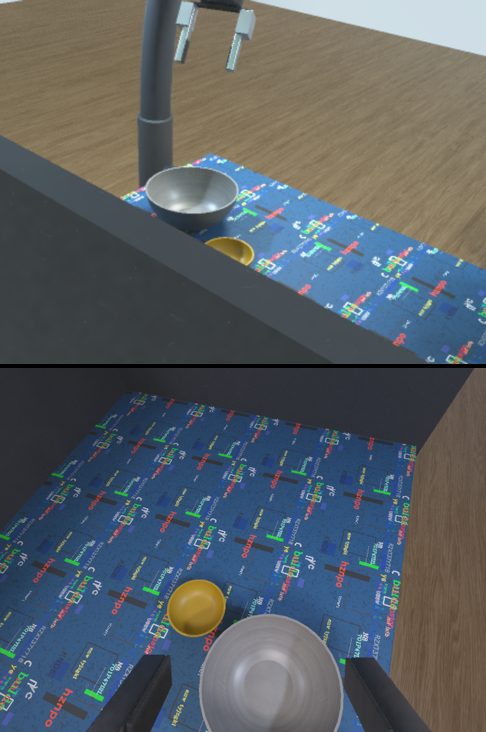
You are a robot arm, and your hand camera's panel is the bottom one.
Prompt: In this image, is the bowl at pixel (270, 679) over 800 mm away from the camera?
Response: nope

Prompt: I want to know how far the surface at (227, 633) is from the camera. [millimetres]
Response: 364 mm

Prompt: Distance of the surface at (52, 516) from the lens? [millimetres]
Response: 554 mm

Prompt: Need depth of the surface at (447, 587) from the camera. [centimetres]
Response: 120.2 cm

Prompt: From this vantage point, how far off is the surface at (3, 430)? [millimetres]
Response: 499 mm

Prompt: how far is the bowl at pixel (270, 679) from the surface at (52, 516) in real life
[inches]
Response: 20.5 in

